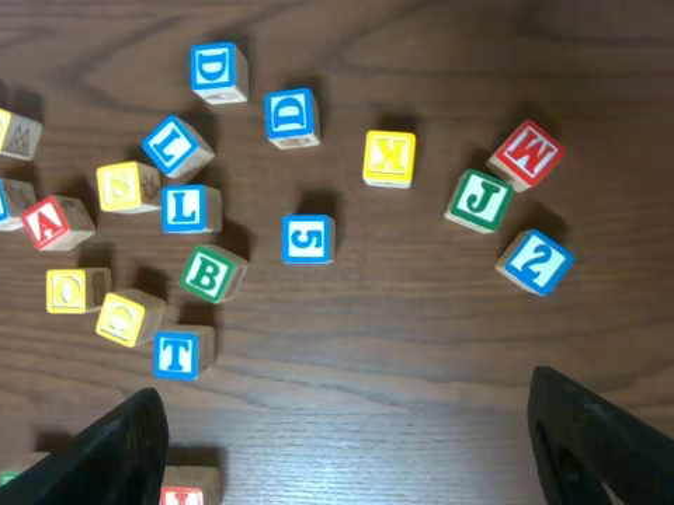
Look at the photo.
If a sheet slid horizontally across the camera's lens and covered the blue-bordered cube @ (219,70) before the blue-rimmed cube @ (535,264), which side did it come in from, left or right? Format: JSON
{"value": "left"}
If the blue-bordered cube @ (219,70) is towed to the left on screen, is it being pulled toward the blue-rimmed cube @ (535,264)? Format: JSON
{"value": "no"}
